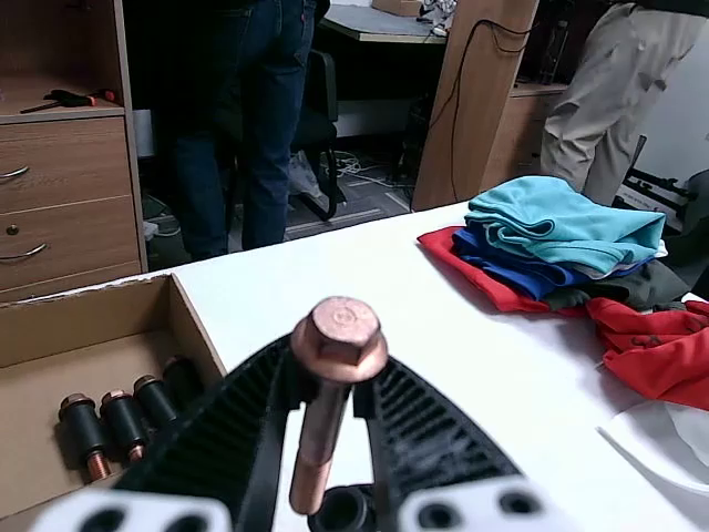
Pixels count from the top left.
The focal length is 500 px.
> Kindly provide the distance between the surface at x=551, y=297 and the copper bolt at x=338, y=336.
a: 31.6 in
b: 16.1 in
b
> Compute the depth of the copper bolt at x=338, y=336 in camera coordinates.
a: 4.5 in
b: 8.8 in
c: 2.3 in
a
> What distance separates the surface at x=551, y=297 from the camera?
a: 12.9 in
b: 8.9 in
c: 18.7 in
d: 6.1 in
c
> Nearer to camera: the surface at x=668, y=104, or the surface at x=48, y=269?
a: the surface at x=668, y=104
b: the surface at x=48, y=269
b
